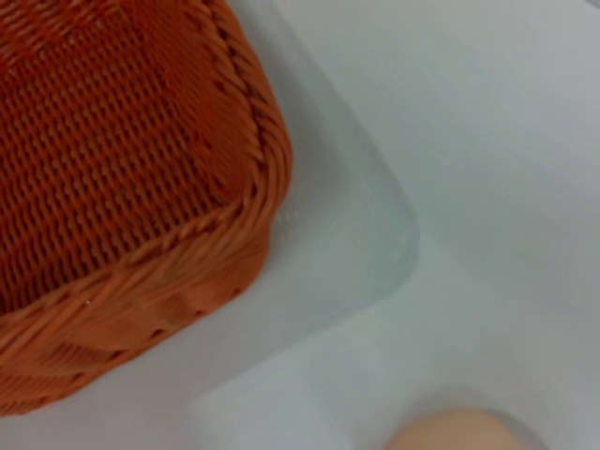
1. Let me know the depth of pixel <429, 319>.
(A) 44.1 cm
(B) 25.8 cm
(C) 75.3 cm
B
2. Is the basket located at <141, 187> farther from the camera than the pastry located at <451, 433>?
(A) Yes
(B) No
A
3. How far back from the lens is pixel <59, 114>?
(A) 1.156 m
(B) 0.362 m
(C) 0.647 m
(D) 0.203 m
B
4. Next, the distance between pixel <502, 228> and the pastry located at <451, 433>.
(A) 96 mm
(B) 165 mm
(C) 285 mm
A
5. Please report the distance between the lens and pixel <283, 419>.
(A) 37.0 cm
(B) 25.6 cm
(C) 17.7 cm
B
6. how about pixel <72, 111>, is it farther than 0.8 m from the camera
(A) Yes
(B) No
B
